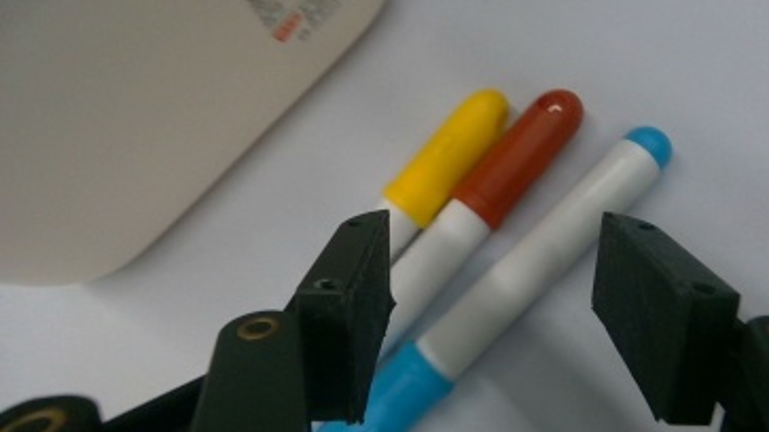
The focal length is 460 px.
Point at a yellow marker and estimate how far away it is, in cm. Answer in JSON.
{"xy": [420, 189], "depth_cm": 13.3}
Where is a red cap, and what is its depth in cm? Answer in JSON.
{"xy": [494, 185], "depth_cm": 13.1}
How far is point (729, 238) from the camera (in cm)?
12.9
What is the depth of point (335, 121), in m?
0.161
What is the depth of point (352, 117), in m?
0.160
